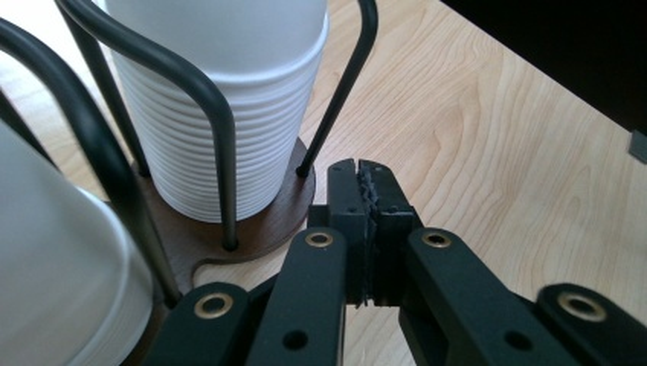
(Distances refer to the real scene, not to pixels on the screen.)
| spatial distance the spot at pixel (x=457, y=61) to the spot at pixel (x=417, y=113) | 10.6 cm |
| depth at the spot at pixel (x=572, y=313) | 5.3 cm |
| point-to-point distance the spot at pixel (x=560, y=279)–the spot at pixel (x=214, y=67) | 26.8 cm |
